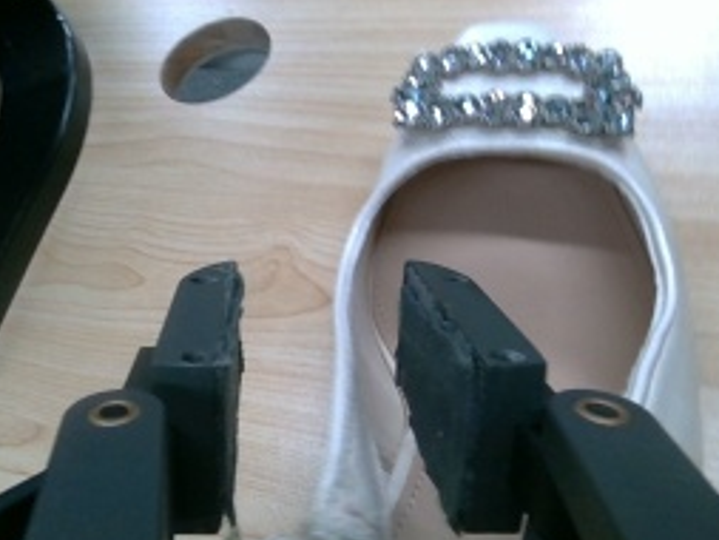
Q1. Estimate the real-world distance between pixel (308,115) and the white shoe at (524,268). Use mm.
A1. 99 mm or so.

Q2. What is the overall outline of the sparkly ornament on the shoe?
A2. The sparkly ornament is a rectangular frame with an open middle.

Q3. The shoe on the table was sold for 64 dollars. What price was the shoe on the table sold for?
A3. The shoe was sold for 64 dollars.

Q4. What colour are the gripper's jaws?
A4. The gripper's jaws are black.

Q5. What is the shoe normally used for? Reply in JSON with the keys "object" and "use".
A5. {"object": "shoe", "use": "worn on the foot to cover and protect it"}

